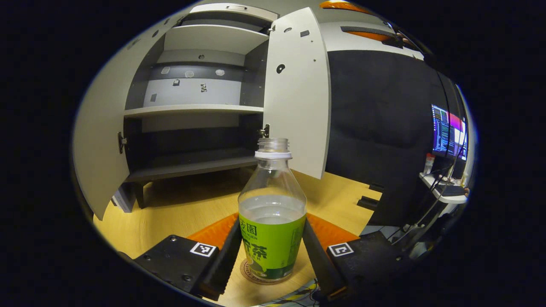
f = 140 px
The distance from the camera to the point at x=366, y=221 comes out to 11.2 inches.
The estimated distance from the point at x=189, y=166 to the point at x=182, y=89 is 16.8 inches.
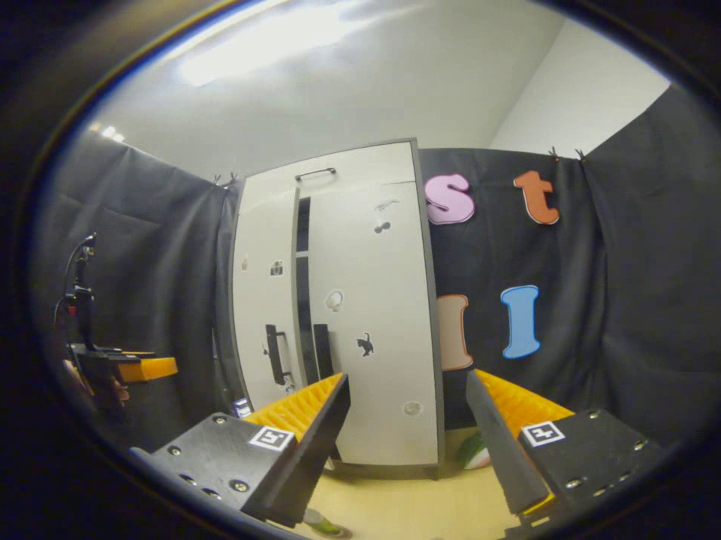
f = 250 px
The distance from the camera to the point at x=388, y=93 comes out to 58.6 inches.
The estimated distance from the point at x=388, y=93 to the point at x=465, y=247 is 68.4 inches.
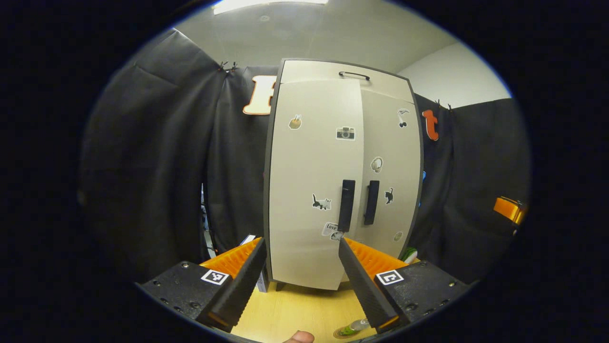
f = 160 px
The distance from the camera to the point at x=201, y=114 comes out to 22.8 inches.
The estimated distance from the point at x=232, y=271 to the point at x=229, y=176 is 29.4 inches.
